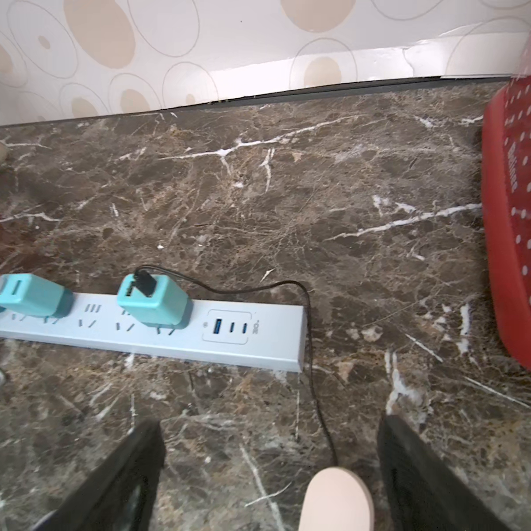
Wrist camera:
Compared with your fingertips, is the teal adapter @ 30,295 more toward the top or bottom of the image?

Top.

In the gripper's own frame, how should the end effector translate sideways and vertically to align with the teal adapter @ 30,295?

Left by 21.0 cm, down by 5.0 cm.

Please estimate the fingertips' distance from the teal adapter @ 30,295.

About 26.6 cm.

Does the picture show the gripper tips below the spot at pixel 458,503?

No.

